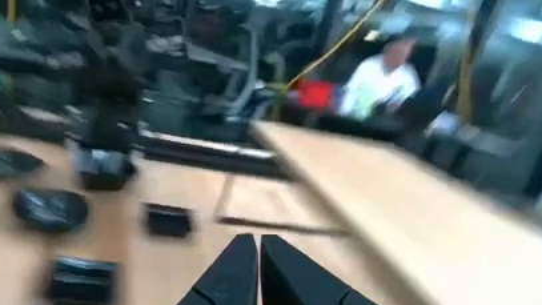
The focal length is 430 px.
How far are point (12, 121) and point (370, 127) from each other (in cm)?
260.9

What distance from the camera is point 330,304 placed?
0.225 ft

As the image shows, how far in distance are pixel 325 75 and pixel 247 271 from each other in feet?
11.129

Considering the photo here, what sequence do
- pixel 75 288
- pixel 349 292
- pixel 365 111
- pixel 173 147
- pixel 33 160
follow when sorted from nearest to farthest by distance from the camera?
pixel 349 292
pixel 75 288
pixel 33 160
pixel 173 147
pixel 365 111

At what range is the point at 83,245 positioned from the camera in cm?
41.8

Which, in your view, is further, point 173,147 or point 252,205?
point 173,147

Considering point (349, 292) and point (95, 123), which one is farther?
point (95, 123)

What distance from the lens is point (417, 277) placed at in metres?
0.230

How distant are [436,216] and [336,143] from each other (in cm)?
19.2

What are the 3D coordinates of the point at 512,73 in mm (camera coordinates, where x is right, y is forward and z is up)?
(2039, 3968, 664)

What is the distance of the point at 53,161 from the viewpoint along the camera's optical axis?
600 mm

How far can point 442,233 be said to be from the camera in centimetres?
31.7

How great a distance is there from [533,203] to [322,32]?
2814 millimetres

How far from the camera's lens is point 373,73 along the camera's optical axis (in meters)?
3.146

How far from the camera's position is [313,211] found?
2.329 feet

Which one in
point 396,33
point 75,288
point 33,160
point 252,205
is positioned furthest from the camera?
point 396,33

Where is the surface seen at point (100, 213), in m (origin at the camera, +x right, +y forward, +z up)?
(-0.205, 0.495, -0.073)

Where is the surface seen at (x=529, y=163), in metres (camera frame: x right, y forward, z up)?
(2.420, 4.360, -0.109)

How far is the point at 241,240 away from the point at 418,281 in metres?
0.157

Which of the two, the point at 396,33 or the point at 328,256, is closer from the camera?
the point at 328,256

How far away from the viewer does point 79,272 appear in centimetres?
36.8

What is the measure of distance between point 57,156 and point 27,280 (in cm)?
31.9

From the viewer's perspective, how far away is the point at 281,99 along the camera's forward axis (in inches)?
112.59
